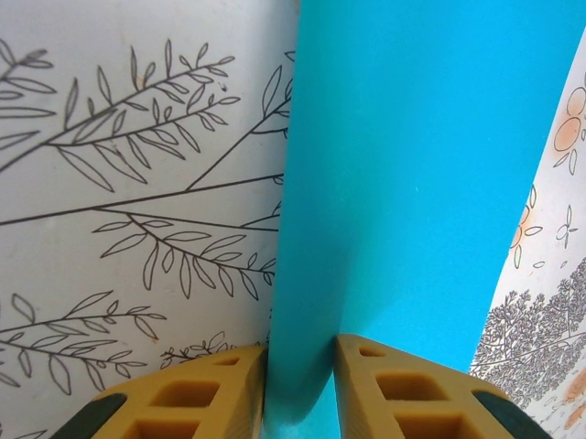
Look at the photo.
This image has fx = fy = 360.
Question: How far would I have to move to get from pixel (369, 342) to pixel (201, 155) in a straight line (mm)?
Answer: Close to 56 millimeters.

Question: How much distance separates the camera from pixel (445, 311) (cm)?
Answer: It's roughly 11.7 centimeters from the lens.

